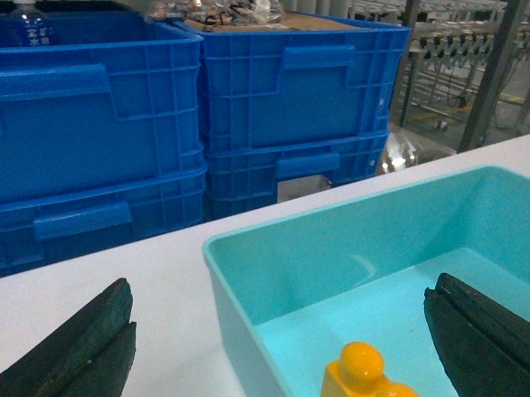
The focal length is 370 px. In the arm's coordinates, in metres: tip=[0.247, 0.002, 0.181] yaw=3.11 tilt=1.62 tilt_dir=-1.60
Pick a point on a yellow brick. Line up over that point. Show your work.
Yellow brick: at (369, 385)
Spot straight below the gripper: below the image
Offset right in the image ≈ 0.053 m
Offset up in the image ≈ 0.056 m
Image right, in the arm's axes = (cos(yaw), sin(yaw)) = (cos(3.11), sin(3.11)) = (-1.000, 0.032)
Image up, in the arm's axes = (-sin(yaw), cos(yaw)) = (-0.032, -1.000)
Move = offset right × image right + offset up × image up = 0.053 × (-1.000, 0.032) + 0.056 × (-0.032, -1.000) = (-0.055, -0.054) m
Goal = tip + move = (0.247, 0.002) + (-0.055, -0.054) = (0.192, -0.052) m
Distance to move = √((-0.055)² + (-0.054)²) = 0.077 m
Lined up to begin with (within 0.02 m)? 0.077 ≥ 0.02, so no
